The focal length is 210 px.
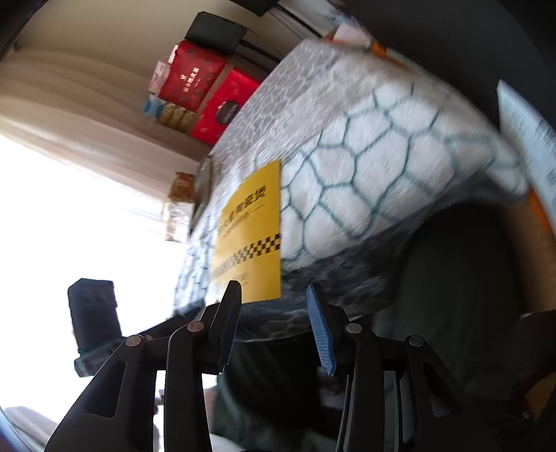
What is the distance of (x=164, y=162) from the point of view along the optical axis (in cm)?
71.8

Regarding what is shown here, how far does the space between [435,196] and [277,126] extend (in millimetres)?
202

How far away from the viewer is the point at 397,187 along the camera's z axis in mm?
92

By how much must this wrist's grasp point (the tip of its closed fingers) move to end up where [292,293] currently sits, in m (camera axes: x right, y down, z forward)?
(0.016, 0.016, 0.047)

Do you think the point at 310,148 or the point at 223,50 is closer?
the point at 310,148

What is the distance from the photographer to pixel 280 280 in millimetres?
142

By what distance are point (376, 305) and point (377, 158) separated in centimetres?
23.6

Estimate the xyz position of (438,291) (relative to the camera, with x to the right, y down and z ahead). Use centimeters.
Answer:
(11.7, 4.3, 11.3)

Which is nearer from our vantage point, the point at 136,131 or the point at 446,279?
the point at 446,279

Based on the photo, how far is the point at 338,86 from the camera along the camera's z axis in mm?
157

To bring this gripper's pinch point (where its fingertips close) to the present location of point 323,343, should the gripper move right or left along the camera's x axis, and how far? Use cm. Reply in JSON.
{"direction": "right", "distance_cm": 2.0}

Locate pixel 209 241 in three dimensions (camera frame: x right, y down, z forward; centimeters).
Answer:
(-8.8, 1.4, 29.2)

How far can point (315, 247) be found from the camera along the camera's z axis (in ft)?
0.41

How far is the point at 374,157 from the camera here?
107mm

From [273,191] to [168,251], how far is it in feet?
2.27

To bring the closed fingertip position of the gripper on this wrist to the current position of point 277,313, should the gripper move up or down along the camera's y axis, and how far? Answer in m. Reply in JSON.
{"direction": "down", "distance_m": 0.059}

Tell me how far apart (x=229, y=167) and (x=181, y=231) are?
0.500 ft

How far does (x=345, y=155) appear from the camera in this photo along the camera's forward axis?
0.419ft

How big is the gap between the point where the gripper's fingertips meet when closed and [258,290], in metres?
0.02

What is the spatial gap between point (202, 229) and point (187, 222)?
53 millimetres

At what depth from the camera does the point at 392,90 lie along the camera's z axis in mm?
105

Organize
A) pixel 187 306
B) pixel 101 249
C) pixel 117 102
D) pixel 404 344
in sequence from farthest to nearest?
pixel 117 102 > pixel 101 249 > pixel 187 306 > pixel 404 344

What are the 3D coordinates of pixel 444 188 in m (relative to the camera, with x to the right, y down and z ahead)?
(0.085, -0.021, 0.079)

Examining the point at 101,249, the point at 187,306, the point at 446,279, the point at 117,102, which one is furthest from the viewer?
the point at 117,102

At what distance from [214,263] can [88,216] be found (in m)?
0.67

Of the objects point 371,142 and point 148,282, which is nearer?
point 371,142

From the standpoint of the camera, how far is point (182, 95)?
0.70 m
